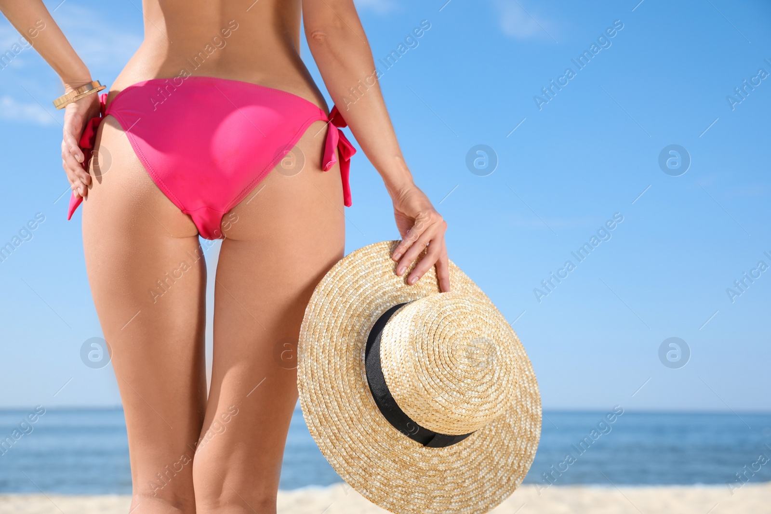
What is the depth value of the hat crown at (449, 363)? 99.0cm
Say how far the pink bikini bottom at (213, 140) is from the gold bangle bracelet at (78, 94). 23.0cm
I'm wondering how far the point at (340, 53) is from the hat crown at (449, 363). 40.7cm
